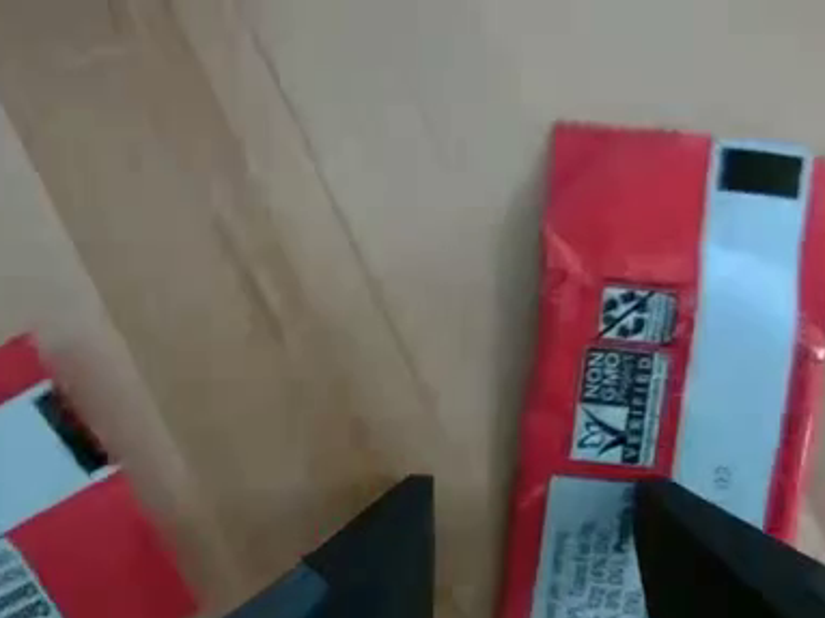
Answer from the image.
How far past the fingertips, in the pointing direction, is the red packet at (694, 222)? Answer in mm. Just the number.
16
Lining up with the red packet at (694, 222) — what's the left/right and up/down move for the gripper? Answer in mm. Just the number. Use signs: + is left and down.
[-22, -42]
